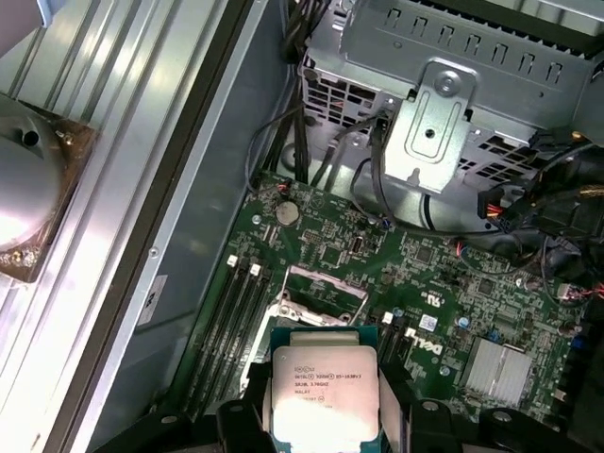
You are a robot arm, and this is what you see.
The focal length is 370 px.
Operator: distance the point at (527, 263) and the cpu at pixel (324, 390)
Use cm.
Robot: About 24 cm
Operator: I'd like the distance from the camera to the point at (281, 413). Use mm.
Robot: About 144 mm
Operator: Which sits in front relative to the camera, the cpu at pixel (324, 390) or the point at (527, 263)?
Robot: The cpu at pixel (324, 390)
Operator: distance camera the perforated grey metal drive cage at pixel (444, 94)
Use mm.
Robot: About 248 mm
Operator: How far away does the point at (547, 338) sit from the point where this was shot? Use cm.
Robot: About 31 cm
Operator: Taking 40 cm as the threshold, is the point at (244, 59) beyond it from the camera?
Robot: No
